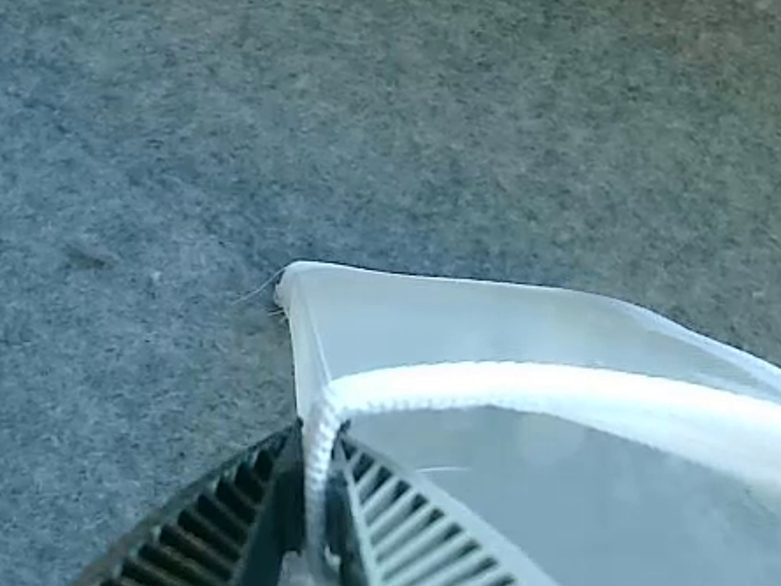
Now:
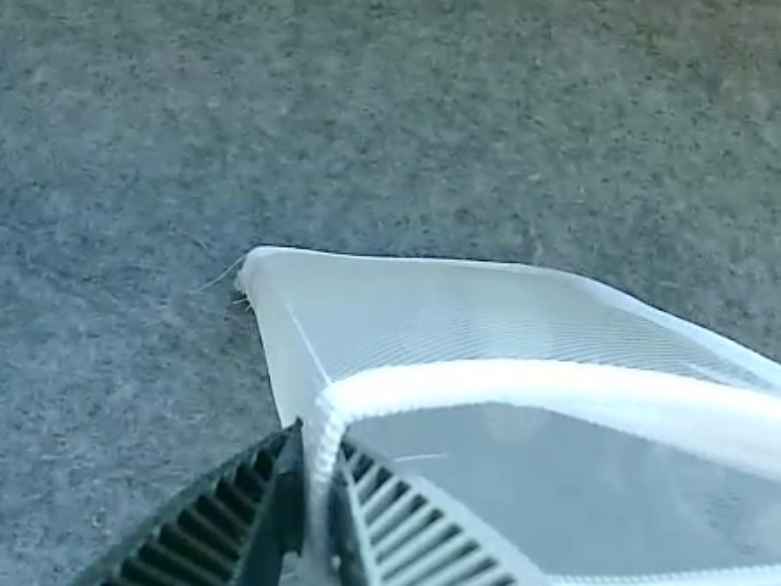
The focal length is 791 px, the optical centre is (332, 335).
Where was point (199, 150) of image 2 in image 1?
[433, 187]
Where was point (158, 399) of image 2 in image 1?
hidden
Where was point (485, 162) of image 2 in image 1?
[711, 266]
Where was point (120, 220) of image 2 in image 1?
[345, 236]
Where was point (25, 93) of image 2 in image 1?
[285, 97]
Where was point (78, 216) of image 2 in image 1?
[308, 223]
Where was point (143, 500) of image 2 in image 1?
hidden
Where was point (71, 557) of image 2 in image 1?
hidden
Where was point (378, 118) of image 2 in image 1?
[612, 197]
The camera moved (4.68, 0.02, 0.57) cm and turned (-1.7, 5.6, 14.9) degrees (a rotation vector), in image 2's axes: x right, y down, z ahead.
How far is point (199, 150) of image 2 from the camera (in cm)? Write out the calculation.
In image 1: (433, 187)
Lens distortion: small
With the camera's turn undone = (433, 187) rotated by (1.7, -5.6, -14.9) degrees = (312, 153)
Disparity in x = 312 - 199 = 113 px
Pixels from centre = 312 - 332 = -20 px
Depth = (focal length * move right - pixels from centre * move ahead) / disparity = (791 * 4.68 - (-20) * 0.57) / 113 = (3701.88 - (-11.4)) / 113 = 3713.28 / 113 = 32.9 cm
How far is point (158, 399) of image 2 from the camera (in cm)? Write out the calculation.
In image 1: hidden, so can't triangulate
Estimated depth: about 29.7 cm
